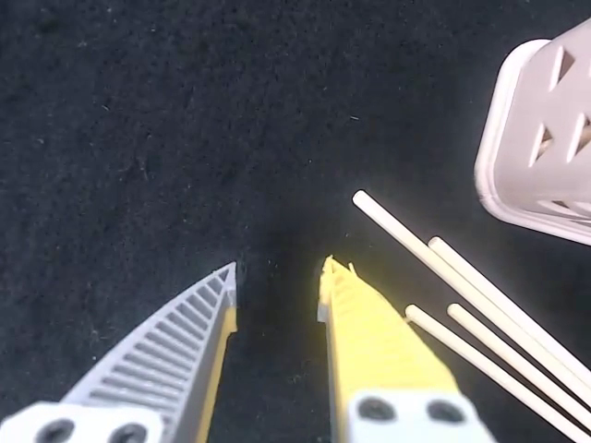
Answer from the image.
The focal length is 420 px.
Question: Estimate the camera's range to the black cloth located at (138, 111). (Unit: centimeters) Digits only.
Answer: 14.4

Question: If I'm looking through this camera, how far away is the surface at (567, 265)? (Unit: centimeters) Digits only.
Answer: 16.9

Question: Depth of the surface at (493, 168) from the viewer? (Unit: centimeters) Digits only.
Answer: 15.6

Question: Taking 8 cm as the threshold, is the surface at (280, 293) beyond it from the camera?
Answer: yes

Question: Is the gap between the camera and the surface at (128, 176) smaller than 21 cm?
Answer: yes

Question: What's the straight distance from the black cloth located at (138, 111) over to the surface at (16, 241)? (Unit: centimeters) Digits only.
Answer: 5.9

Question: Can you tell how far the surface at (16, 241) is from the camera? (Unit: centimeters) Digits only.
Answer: 13.9

